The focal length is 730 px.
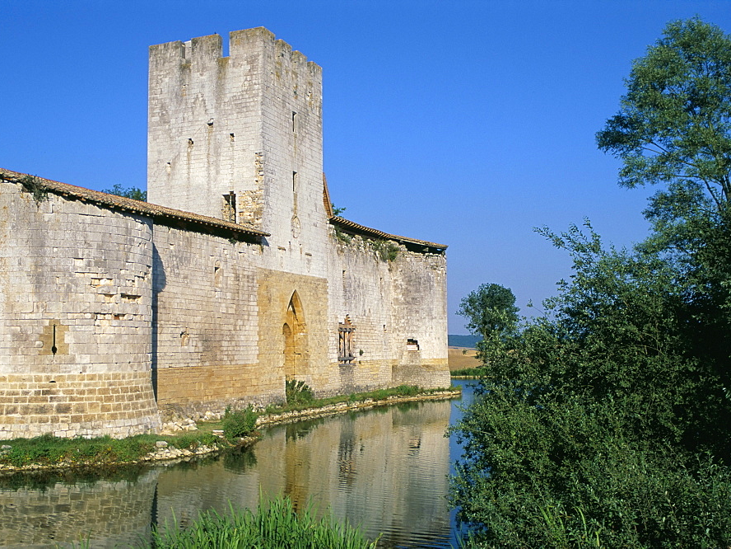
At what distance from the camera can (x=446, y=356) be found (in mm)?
33808

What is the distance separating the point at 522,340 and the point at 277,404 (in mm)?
13240

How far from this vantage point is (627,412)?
8.02m

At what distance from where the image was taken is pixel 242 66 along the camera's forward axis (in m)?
22.0

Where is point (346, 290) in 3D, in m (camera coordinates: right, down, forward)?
(-0.72, 0.60, 27.31)

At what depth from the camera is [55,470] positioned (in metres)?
12.0

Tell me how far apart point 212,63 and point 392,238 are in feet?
40.3

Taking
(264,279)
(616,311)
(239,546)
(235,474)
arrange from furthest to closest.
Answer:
(264,279) → (235,474) → (616,311) → (239,546)

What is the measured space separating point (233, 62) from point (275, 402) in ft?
33.6

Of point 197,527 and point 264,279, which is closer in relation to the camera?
point 197,527

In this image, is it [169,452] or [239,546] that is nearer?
[239,546]

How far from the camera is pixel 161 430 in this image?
1467 cm

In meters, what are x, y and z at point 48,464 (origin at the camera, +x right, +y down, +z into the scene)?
(-5.21, 3.12, 12.11)

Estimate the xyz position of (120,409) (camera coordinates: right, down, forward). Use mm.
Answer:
(-4563, 2508, 13726)

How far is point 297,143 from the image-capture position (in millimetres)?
23930

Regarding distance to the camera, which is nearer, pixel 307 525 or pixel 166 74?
pixel 307 525

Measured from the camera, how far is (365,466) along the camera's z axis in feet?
45.1

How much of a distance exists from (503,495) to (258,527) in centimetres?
252

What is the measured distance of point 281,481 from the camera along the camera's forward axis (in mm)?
11881

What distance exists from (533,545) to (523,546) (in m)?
0.09

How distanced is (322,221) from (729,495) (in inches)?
789

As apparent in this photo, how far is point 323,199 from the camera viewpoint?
1027 inches

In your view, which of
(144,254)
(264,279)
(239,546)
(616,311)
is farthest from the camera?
(264,279)
